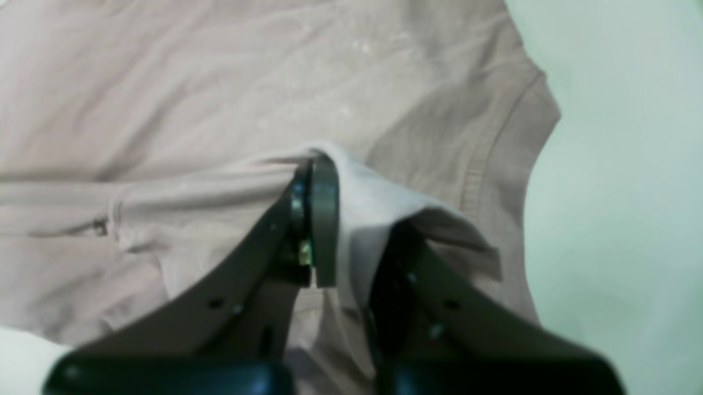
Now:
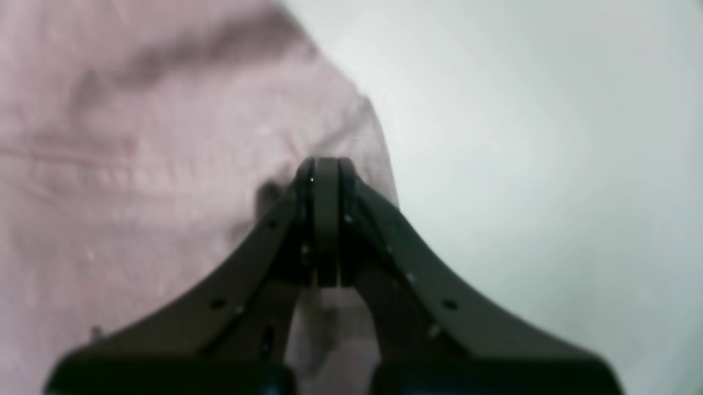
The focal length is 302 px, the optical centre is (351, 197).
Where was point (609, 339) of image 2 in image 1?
[603, 299]
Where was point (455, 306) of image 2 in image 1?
on the gripper
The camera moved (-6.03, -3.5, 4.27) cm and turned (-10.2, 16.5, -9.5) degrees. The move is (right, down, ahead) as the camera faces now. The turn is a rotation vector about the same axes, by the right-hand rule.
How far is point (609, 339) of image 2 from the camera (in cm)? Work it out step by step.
In image 1: (603, 299)
Lens distortion: small
With the camera's turn undone = (603, 299) rotated by (10.2, -16.5, 9.5) degrees = (463, 256)
Disparity in x = 463 - 609 = -146 px
Pixels from centre = 463 - 351 = 112 px
Depth = (focal length · move right - pixels from centre · move ahead) / disparity = (302 · (-6.03) - 112 · 4.27) / (-146) = (-1821.06 - 478.24) / (-146) = -2299.3 / (-146) = 15.7 cm
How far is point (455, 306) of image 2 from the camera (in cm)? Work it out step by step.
In image 1: it moves with the camera, so can't triangulate
Estimated depth ≈ 5.8 cm
